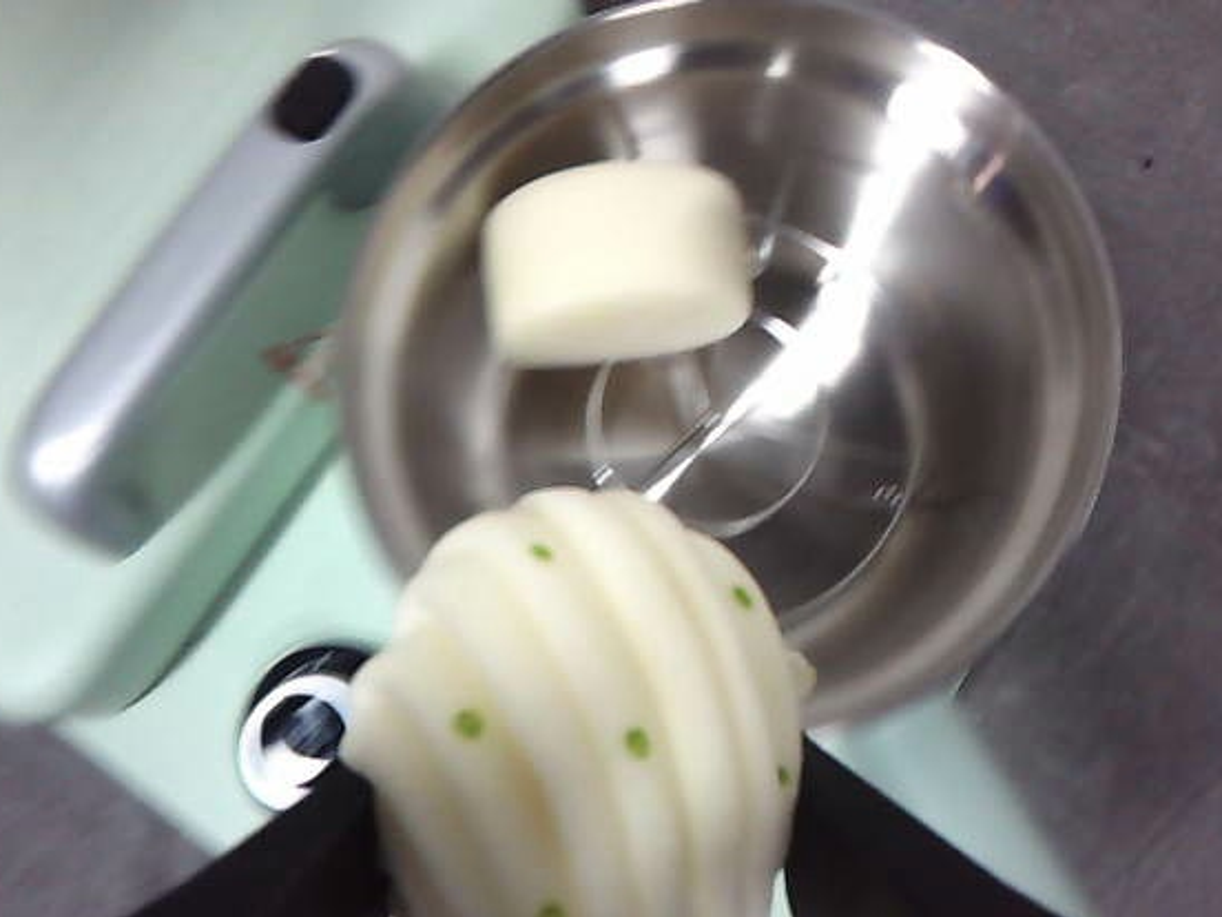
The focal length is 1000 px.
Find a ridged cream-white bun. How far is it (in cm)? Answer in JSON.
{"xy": [576, 729], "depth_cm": 9.4}
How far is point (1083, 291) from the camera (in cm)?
19.4
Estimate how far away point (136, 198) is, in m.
0.269
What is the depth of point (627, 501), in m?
0.108
